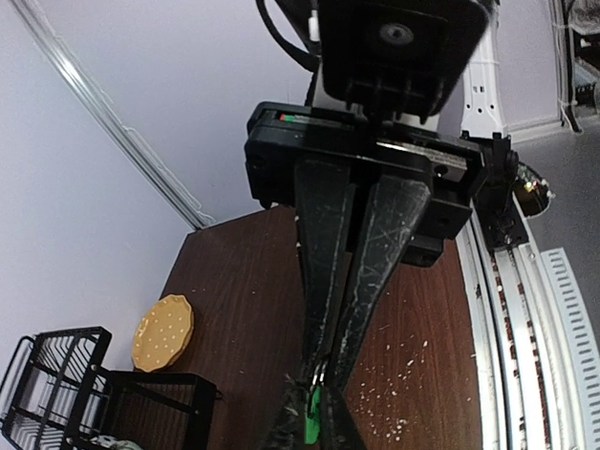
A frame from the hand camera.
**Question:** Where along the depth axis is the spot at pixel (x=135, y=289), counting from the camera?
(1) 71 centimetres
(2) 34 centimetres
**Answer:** 1

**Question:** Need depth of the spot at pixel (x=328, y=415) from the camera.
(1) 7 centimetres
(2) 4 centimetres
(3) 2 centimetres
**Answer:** 1

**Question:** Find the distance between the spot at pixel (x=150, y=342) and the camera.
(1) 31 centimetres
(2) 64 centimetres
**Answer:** 2

